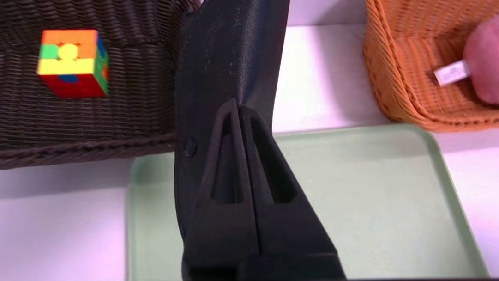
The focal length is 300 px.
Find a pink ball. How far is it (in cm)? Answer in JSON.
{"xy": [491, 64], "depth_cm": 37.1}
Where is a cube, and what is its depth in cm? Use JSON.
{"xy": [70, 64], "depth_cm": 30.5}
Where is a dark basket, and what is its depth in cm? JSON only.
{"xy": [58, 157], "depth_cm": 26.4}
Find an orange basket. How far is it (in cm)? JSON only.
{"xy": [387, 78], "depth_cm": 34.6}
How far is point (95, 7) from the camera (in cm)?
33.2
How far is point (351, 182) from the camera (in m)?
0.361
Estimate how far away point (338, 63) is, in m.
0.428
